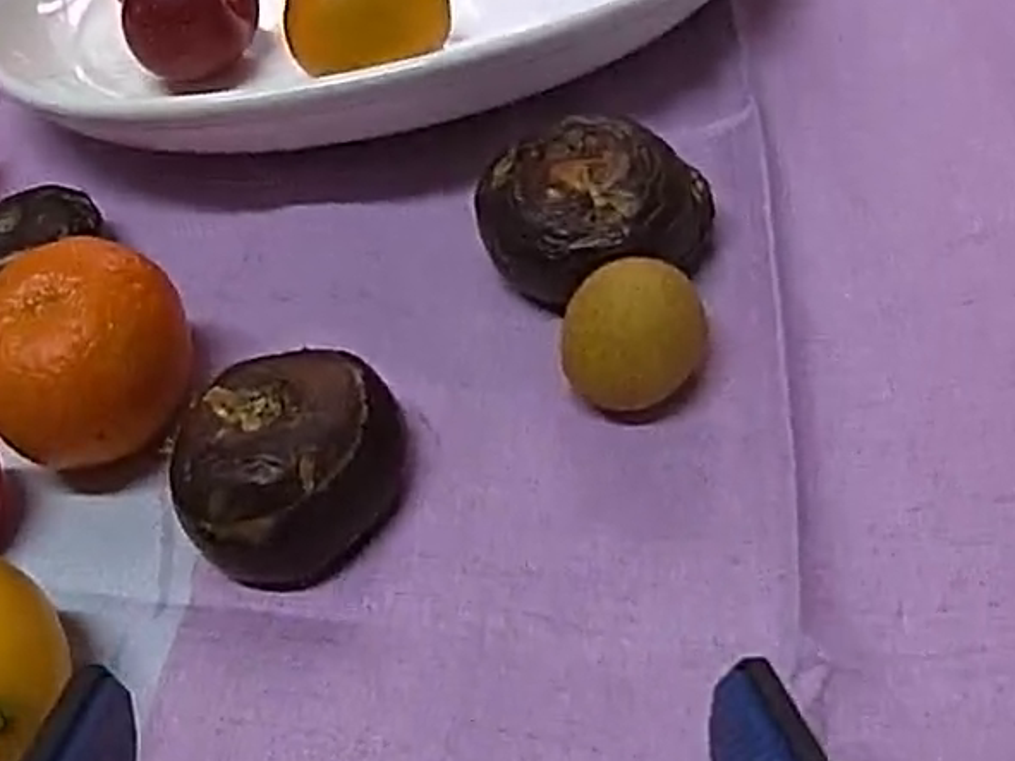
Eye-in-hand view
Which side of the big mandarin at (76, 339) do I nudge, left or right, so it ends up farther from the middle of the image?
Right.
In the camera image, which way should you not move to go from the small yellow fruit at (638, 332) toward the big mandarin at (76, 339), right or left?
Right.
